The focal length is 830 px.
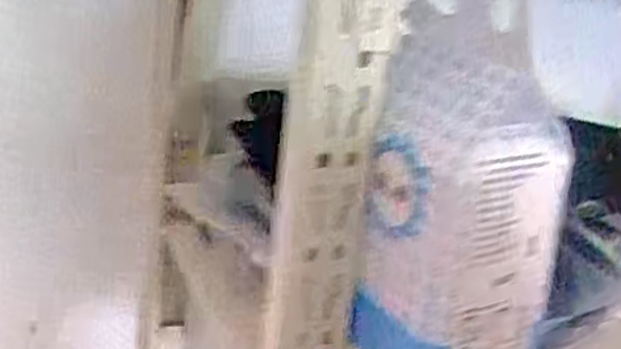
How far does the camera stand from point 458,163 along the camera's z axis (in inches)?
17.29

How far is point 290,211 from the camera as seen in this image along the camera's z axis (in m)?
0.496

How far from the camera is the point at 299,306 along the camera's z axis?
20.47 inches

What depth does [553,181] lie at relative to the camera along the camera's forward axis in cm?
47.5

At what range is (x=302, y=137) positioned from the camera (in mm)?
491

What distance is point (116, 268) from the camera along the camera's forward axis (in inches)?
35.24

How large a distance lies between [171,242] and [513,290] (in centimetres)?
49.4

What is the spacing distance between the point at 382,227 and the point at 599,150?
0.540m

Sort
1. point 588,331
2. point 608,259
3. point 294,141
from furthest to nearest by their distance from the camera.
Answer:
point 608,259 → point 588,331 → point 294,141

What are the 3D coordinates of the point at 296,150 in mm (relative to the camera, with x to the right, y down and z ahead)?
(-8, -14, 489)

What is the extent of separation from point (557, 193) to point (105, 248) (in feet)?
1.745

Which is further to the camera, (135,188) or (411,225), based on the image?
(135,188)

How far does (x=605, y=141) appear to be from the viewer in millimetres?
945

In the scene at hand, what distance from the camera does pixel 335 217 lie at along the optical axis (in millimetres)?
503

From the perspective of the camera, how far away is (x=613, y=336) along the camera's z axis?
0.695m

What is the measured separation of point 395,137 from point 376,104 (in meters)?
0.022

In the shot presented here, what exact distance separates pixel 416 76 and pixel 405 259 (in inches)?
4.20

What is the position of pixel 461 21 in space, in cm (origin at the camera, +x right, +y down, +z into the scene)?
(8.5, -8.6, 46.3)

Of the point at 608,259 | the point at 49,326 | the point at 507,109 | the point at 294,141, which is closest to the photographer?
the point at 507,109

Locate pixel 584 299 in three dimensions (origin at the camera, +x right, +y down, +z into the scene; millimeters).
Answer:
(239, 109, 715)

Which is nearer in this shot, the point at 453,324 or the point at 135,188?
the point at 453,324

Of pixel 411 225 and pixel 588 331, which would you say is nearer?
pixel 411 225

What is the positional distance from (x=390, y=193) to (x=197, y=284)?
1.681 feet
